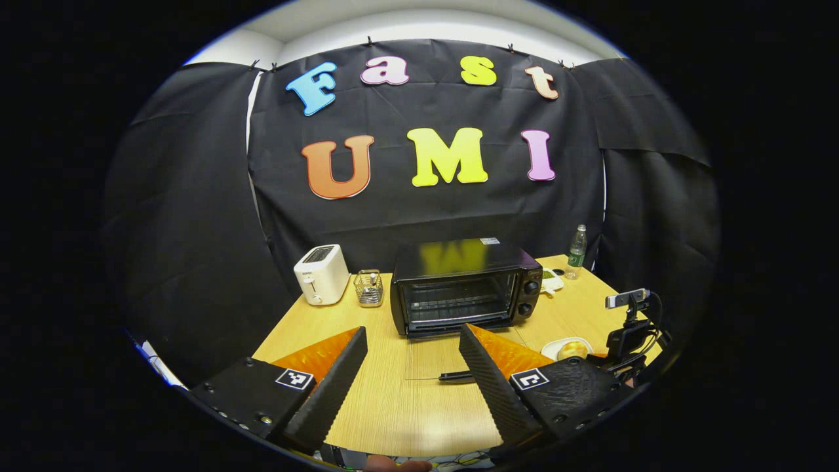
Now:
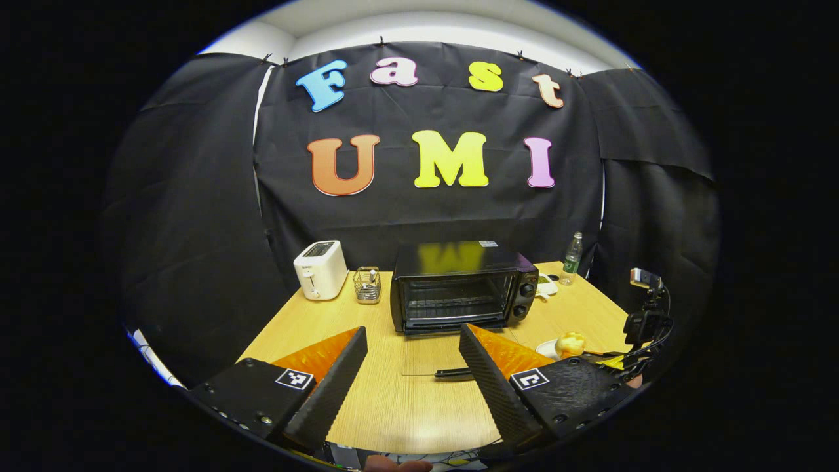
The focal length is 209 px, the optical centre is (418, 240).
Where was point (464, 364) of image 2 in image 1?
[466, 366]
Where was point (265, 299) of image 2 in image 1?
[269, 305]
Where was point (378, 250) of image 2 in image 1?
[380, 252]
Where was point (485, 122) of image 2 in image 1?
[480, 116]
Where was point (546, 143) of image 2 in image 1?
[544, 135]
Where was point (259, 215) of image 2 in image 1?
[258, 222]
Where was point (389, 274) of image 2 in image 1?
[389, 276]
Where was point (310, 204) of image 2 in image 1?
[308, 208]
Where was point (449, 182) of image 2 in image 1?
[448, 179]
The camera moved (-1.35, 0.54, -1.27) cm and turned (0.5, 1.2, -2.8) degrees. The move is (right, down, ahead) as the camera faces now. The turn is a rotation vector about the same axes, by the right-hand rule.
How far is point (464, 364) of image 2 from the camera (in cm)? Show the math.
Same point in image 1: (466, 366)
Lens distortion: too large to triangulate
Estimated depth ≈ 36.3 cm
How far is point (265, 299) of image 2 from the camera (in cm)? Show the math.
Same point in image 1: (269, 305)
Lens distortion: too large to triangulate
Estimated depth ≈ 69.6 cm
